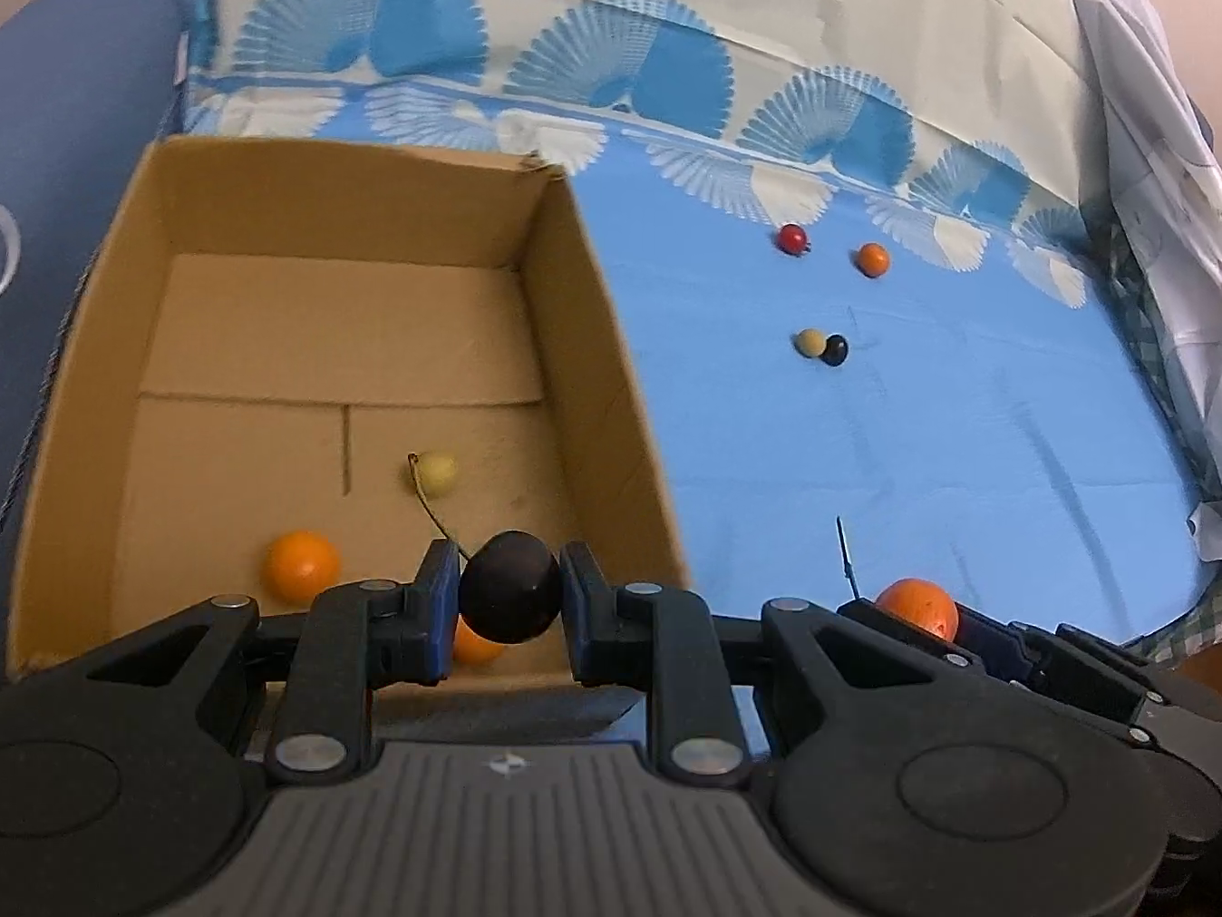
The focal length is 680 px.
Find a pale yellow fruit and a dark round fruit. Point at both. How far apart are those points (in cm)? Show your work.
Pale yellow fruit: pixel (438, 472), depth ≈ 37.9 cm
Dark round fruit: pixel (509, 599), depth ≈ 13.1 cm
Gap in the image plane ≈ 4.2 cm
Depth gap = 37.9 - 13.1 = 24.8 cm
Distance = √(gap in the image plane² + depth gap²) = √(4.2² + 24.8²) = 25.2 cm
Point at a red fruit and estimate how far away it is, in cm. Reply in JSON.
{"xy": [790, 236], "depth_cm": 64.9}
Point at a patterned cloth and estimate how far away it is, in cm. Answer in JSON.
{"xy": [938, 459], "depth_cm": 53.2}
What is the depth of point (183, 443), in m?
0.37
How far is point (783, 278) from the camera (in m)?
0.64
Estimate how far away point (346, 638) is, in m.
0.09
